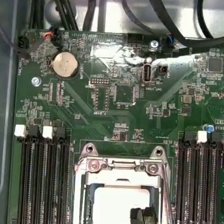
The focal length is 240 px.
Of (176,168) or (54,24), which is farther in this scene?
(54,24)

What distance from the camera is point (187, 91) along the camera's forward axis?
19.3cm

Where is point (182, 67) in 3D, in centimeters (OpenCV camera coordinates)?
(5.9, -3.7, 19.5)

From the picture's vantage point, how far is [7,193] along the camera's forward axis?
0.633 ft

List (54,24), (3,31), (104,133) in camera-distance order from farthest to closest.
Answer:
1. (54,24)
2. (104,133)
3. (3,31)

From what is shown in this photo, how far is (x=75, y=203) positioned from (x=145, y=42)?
0.469ft

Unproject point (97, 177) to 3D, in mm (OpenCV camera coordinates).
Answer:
(-11, 51, 185)

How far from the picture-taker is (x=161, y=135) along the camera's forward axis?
0.629 feet

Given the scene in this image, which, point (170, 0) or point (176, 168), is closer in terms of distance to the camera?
point (176, 168)

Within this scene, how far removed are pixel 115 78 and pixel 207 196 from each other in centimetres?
12.1

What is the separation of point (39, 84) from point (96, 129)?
0.060 meters

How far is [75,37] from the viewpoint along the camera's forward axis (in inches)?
7.92

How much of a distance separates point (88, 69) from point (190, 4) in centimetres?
11.0

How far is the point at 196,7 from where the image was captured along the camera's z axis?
0.694 feet

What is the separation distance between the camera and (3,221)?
0.191 meters

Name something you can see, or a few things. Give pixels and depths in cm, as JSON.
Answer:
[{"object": "socket", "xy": [119, 167], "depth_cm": 18.7}, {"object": "cpu", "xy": [117, 204], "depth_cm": 18.1}]

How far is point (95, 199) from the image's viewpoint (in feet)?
0.596

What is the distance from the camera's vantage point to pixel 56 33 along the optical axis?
0.187 m
